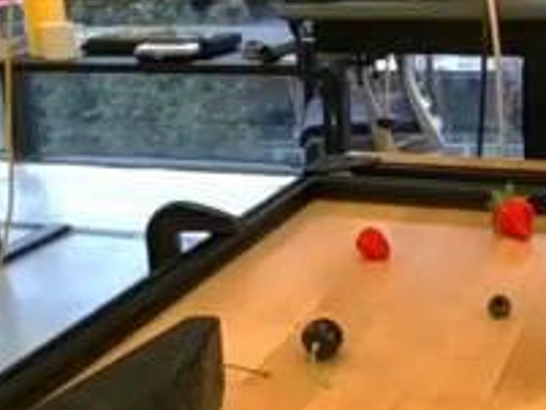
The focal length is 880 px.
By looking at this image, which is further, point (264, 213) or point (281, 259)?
point (264, 213)

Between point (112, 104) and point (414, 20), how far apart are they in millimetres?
2581

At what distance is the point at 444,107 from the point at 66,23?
49.81 inches

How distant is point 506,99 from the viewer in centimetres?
107.0

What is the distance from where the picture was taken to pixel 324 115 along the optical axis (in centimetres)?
224.2

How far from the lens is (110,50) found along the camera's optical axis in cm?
216.0

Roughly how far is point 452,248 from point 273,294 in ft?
0.50

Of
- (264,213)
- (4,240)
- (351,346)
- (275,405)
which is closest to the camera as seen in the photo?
(275,405)

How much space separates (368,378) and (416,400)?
0.04 metres

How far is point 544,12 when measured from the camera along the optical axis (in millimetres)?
1019

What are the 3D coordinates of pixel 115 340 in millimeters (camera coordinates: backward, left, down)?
(-567, 98, 86)

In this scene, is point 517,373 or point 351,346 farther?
point 351,346

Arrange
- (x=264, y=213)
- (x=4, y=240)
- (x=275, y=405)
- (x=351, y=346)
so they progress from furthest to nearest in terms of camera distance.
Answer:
(x=4, y=240)
(x=264, y=213)
(x=351, y=346)
(x=275, y=405)

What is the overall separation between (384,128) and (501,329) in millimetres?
2154

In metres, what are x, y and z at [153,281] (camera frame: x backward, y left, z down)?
(-0.624, 0.082, 0.053)

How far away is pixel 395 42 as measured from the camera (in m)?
1.14

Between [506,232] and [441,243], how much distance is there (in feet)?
0.18

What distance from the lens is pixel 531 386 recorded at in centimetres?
47.5

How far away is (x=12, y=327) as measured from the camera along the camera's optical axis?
2.34 meters

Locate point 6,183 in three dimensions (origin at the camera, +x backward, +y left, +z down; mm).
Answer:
(-3127, 907, -75)

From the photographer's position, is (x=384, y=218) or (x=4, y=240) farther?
(x=4, y=240)

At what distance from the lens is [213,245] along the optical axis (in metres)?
0.68

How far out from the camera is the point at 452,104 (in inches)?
113.81
